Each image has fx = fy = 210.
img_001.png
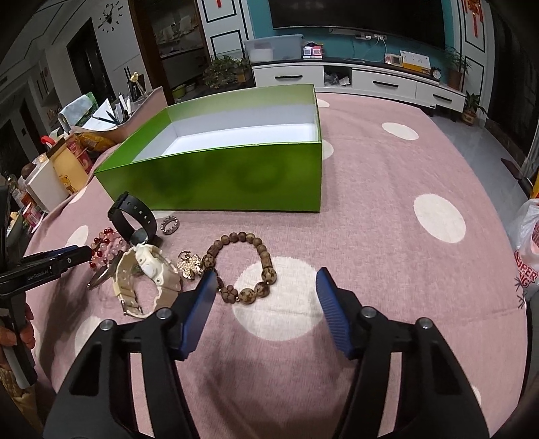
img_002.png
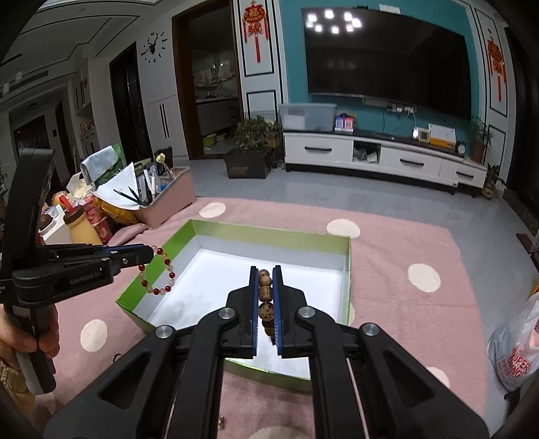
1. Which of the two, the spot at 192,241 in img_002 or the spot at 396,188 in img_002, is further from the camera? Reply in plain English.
Ranking the spot at 192,241 in img_002 and the spot at 396,188 in img_002 by depth, the farther comes out as the spot at 396,188 in img_002.
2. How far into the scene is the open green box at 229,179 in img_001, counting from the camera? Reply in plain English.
The range from the camera to the open green box at 229,179 in img_001 is 0.178 m.
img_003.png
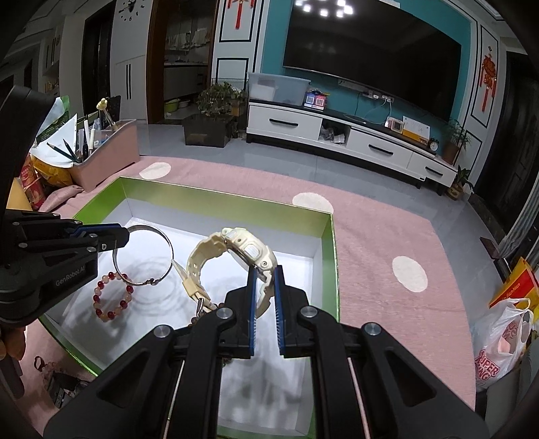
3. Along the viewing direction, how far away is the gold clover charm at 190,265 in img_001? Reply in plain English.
Seen from the camera, the gold clover charm at 190,265 in img_001 lies at a depth of 0.162 m.
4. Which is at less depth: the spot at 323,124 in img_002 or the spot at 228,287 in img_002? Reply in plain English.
From the camera's viewpoint, the closer of the spot at 323,124 in img_002 and the spot at 228,287 in img_002 is the spot at 228,287 in img_002.
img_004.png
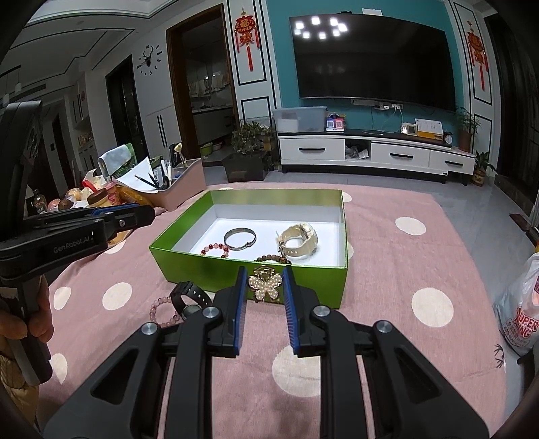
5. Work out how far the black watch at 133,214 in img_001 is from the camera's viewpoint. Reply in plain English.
The black watch at 133,214 in img_001 is at a depth of 0.156 m.
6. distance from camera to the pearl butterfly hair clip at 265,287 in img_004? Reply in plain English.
From where the picture was taken, the pearl butterfly hair clip at 265,287 in img_004 is about 0.123 m away.
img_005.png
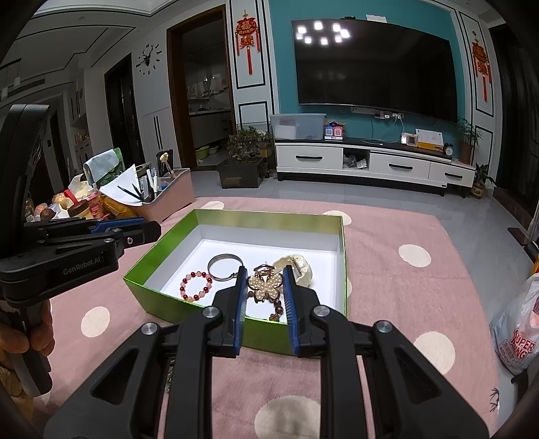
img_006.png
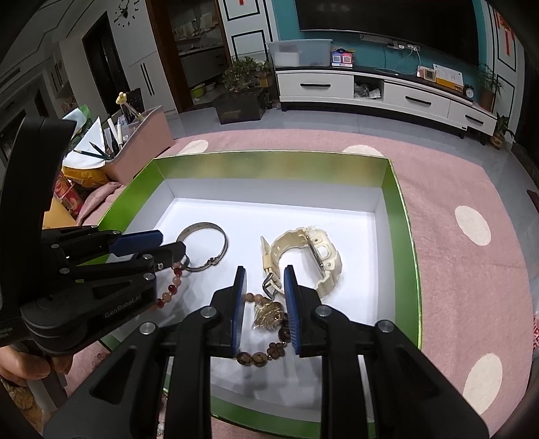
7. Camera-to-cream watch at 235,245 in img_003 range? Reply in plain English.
Looking through the camera, the cream watch at 235,245 in img_003 is about 0.129 m away.
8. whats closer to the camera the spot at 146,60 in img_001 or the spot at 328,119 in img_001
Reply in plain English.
When the spot at 146,60 in img_001 and the spot at 328,119 in img_001 are compared by distance to the camera, the closer is the spot at 328,119 in img_001.
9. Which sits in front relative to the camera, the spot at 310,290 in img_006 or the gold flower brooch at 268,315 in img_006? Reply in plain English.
Weighing the spot at 310,290 in img_006 against the gold flower brooch at 268,315 in img_006 for camera distance, the nearer is the spot at 310,290 in img_006.
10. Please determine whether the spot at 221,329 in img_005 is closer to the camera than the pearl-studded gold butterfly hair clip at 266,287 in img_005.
Yes
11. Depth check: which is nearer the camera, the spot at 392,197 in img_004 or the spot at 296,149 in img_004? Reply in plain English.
Of the spot at 392,197 in img_004 and the spot at 296,149 in img_004, nearest the camera position is the spot at 392,197 in img_004.
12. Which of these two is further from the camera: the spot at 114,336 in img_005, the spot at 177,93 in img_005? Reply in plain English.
Of the spot at 114,336 in img_005 and the spot at 177,93 in img_005, the camera is farther from the spot at 177,93 in img_005.
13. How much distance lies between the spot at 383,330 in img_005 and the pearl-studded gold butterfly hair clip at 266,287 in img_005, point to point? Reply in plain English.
Between the spot at 383,330 in img_005 and the pearl-studded gold butterfly hair clip at 266,287 in img_005, the distance is 0.078 m.
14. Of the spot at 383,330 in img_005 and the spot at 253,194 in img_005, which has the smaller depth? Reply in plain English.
Of the spot at 383,330 in img_005 and the spot at 253,194 in img_005, the one in front from the camera's view is the spot at 383,330 in img_005.
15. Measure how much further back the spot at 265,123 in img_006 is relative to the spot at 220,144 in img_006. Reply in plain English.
The spot at 265,123 in img_006 is farther from the camera than the spot at 220,144 in img_006 by 1.094 m.
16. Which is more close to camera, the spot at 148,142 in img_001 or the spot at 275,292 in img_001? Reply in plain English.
Comparing the spot at 148,142 in img_001 and the spot at 275,292 in img_001, the smaller distance from the camera belongs to the spot at 275,292 in img_001.
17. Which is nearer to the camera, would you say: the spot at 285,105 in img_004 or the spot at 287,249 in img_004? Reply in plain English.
Of the spot at 285,105 in img_004 and the spot at 287,249 in img_004, the shallower in depth is the spot at 287,249 in img_004.
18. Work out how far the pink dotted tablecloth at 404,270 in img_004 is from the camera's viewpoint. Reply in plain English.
The pink dotted tablecloth at 404,270 in img_004 has a depth from the camera of 0.263 m.
